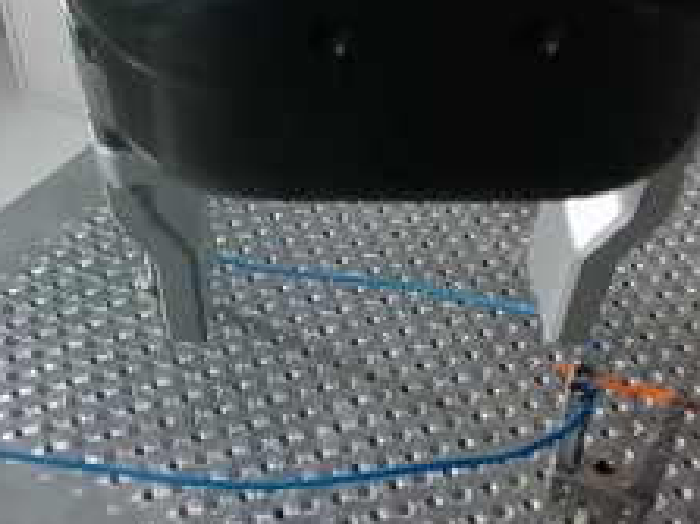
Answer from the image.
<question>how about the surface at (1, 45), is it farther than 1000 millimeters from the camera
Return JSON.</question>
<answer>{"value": true}</answer>
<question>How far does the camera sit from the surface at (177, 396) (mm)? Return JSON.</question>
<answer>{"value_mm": 499}</answer>
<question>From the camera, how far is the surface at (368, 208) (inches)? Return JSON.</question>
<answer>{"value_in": 25}</answer>
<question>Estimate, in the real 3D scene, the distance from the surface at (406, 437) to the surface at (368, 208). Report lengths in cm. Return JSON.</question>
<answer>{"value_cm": 19}</answer>
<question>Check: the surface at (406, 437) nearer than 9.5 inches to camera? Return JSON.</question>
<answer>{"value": false}</answer>
